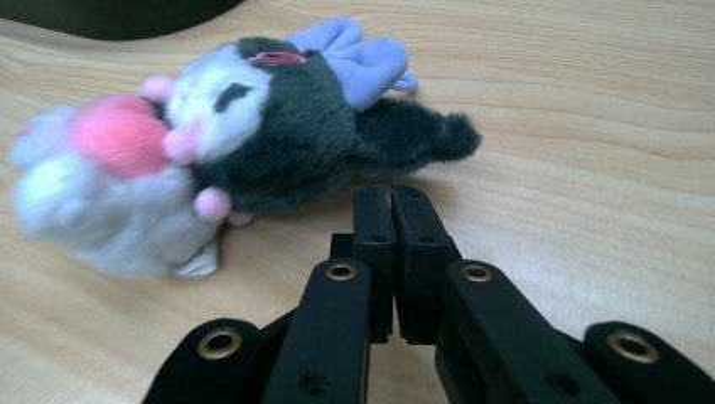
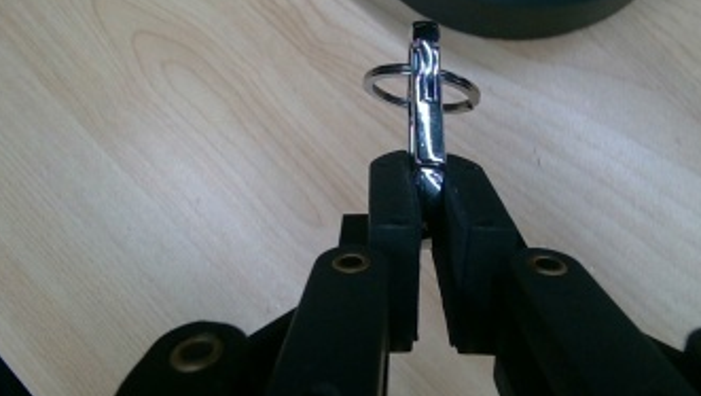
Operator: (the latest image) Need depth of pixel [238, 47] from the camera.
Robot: About 21 cm
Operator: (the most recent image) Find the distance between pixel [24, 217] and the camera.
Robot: About 21 cm
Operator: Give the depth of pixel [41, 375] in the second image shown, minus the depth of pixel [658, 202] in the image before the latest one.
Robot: 7 cm
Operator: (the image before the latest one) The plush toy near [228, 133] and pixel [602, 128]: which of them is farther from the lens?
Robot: Pixel [602, 128]
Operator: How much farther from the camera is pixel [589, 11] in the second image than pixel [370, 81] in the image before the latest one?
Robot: 6 cm
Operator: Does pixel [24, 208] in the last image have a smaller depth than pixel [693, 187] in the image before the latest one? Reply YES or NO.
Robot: NO
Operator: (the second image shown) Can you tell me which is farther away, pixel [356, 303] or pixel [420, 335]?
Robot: Pixel [420, 335]
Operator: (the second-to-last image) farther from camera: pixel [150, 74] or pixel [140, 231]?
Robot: Pixel [150, 74]
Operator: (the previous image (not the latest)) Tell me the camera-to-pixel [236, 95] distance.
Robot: About 10 cm
